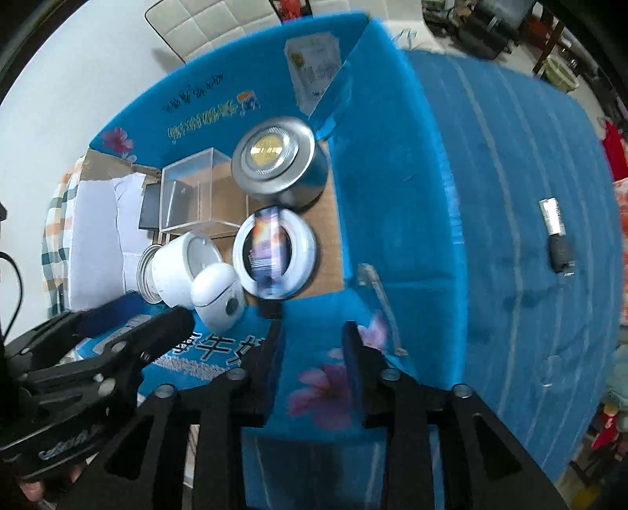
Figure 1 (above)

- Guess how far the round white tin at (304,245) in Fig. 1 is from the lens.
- 0.161 m
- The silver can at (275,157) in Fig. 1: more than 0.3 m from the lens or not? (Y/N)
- N
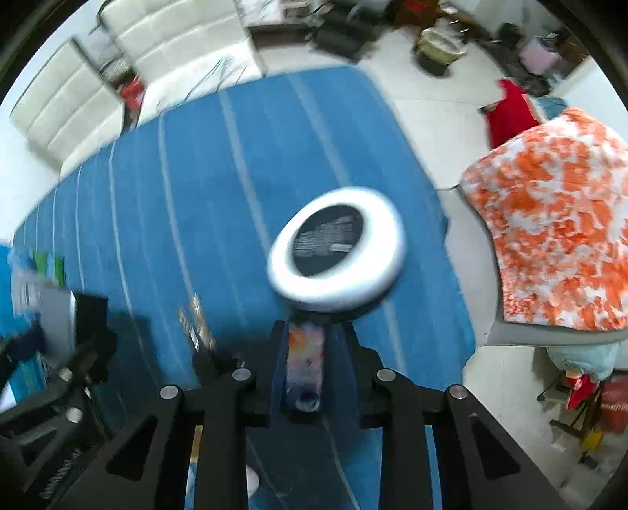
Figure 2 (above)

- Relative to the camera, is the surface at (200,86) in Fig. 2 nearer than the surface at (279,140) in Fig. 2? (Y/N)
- N
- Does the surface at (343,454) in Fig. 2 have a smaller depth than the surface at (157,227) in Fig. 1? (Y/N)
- Y
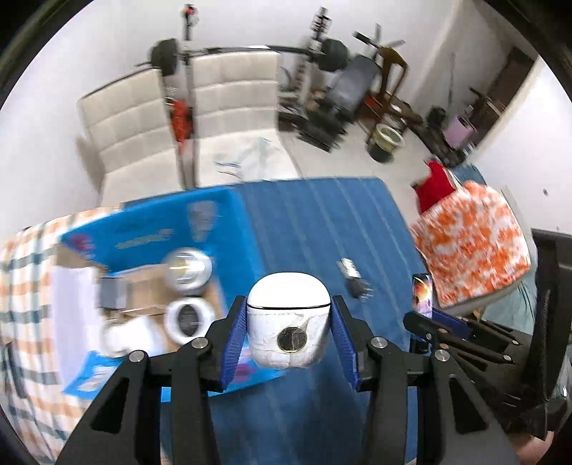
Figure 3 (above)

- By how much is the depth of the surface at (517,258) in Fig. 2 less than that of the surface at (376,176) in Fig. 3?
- 1.243 m
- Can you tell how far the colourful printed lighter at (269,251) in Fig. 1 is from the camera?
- 0.165 m
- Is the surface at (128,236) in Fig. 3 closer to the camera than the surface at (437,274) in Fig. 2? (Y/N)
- N
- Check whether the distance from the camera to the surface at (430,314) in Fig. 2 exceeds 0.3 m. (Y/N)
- N
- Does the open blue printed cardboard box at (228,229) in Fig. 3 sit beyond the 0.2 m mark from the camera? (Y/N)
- Y
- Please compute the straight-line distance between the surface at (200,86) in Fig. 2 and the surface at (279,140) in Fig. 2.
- 0.626 m
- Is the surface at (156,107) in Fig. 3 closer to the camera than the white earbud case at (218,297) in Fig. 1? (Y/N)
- N
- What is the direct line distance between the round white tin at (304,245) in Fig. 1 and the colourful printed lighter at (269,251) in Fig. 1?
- 0.025 m
